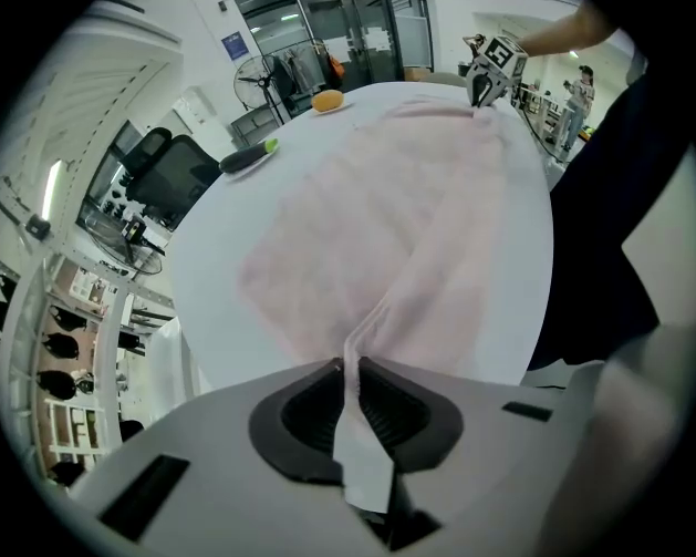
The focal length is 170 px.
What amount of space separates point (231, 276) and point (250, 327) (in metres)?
0.07

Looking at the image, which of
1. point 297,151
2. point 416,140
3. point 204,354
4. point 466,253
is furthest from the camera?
point 297,151

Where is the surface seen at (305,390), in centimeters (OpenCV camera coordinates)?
(-1.9, 5.2, 6.7)

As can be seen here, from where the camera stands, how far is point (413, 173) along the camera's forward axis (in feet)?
0.55

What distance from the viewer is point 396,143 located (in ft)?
0.68

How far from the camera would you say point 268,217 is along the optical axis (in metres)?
0.20

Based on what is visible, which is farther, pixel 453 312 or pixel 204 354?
pixel 204 354

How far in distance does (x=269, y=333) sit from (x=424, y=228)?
162 millimetres

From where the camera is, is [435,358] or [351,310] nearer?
[435,358]

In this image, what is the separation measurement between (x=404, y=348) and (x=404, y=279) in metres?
0.05

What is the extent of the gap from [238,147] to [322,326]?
135.00 inches

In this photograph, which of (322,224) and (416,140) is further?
(416,140)

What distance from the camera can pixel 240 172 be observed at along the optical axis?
0.954 ft

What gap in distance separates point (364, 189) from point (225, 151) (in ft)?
10.94

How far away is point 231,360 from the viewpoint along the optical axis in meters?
0.13

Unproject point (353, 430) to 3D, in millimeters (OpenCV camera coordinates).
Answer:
(4, 106, 92)

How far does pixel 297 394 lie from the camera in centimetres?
6.3

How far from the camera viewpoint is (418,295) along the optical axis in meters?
0.11

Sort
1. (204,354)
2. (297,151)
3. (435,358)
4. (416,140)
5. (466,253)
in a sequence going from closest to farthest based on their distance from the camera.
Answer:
(435,358) < (466,253) < (204,354) < (416,140) < (297,151)

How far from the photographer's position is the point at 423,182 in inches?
6.26

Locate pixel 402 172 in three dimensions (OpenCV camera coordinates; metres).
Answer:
(0.065, -0.127, 0.173)

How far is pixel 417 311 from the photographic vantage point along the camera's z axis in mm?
108

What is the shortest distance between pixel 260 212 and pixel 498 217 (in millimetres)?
284
